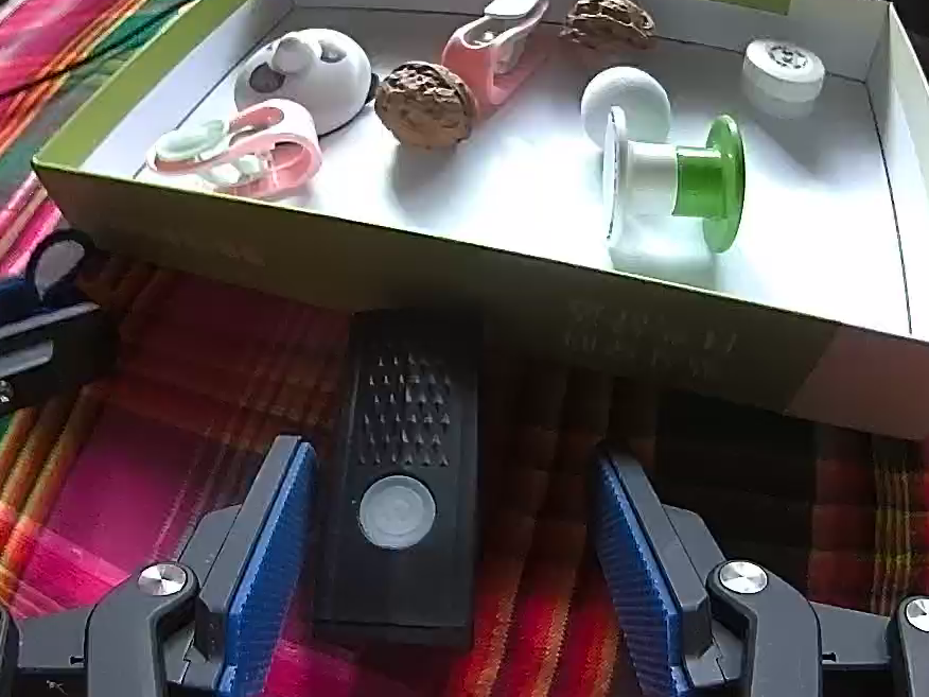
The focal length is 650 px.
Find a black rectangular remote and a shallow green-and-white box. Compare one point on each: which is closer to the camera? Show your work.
Black rectangular remote: at (399, 507), depth: about 10.4 cm
Shallow green-and-white box: at (818, 288), depth: about 14.5 cm
Compare the depths: 10.4 < 14.5
Closer to the camera: black rectangular remote
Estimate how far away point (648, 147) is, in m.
0.141
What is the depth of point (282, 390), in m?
0.146
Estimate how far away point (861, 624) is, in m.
0.066
